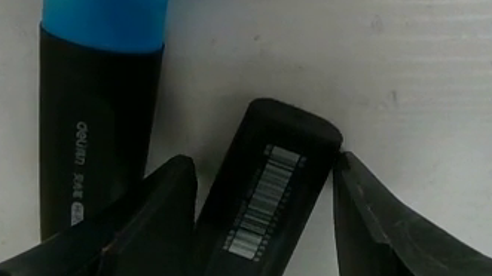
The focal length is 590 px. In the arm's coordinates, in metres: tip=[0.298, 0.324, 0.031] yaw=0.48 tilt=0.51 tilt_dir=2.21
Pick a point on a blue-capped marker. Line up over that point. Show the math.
Blue-capped marker: pixel (103, 63)
Going straight down, the gripper lands at: (263, 166)
Gap right in the picture ≈ -0.030 m
Gap up in the picture ≈ 0.033 m
Picture right, in the arm's axes = (cos(yaw), sin(yaw)) = (cos(0.48), sin(0.48)) = (0.887, 0.462)
Picture up, in the arm's axes = (-sin(yaw), cos(yaw)) = (-0.462, 0.887)
Move = gap right × picture right + gap up × picture up = -0.030 × (0.887, 0.462) + 0.033 × (-0.462, 0.887) = (-0.042, 0.015) m
Goal = tip + move = (0.298, 0.324) + (-0.042, 0.015) = (0.256, 0.339) m
Distance to move = √((-0.042)² + 0.015²) = 0.045 m
Lined up before moving (within 0.02 m)? 0.045 ≥ 0.02, so no
